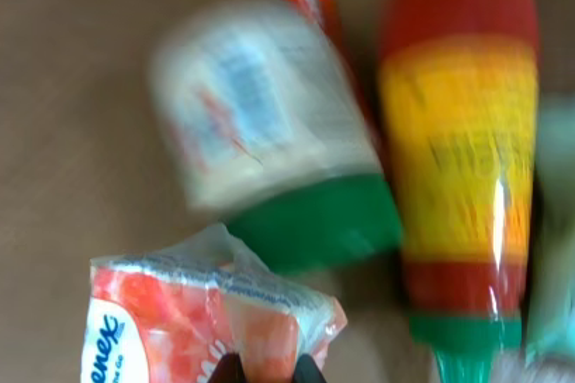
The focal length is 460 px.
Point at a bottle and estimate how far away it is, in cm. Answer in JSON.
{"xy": [269, 140], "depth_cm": 16.1}
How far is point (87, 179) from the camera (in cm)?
20.1
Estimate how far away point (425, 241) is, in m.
0.18
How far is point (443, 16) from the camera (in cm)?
18.2
